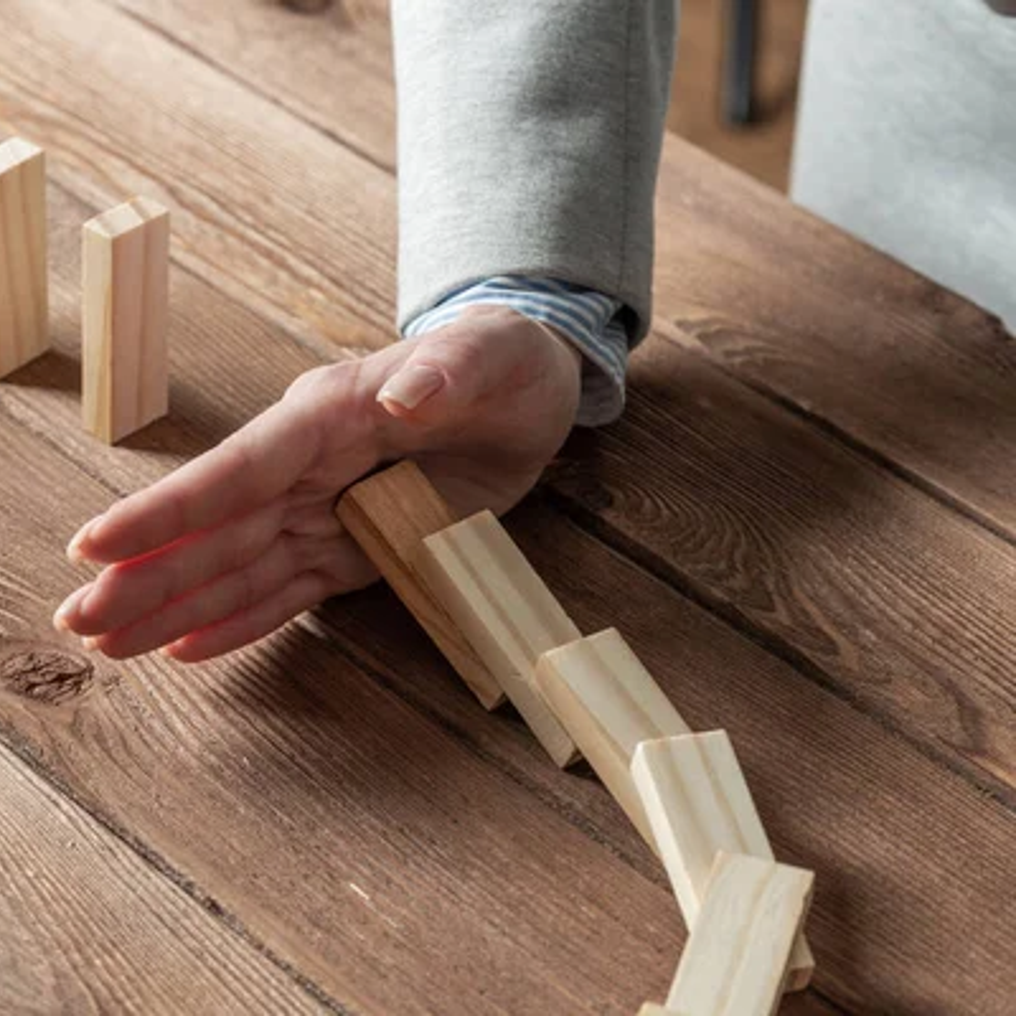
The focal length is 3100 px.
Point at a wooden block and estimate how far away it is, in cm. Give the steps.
Pixel: (501, 615)
Edges: (455, 524), (572, 760)
Apparent size = √((572 - 455)² + (760 - 524)²) = 263 px
Actual size ≈ 7.1 cm
Depth = focal length × actual size / apparent size = 3100 × 7.1 / 263 = 83.7 cm
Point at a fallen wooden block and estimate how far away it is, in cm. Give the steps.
Pixel: (704, 821)
Edges: (661, 740), (788, 989)
Apparent size = √((788 - 661)² + (989 - 740)²) = 280 px
Actual size ≈ 7.1 cm
Depth = focal length × actual size / apparent size = 3100 × 7.1 / 280 = 78.6 cm
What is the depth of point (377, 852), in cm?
79.7
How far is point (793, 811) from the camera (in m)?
0.811
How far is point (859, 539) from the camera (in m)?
0.886
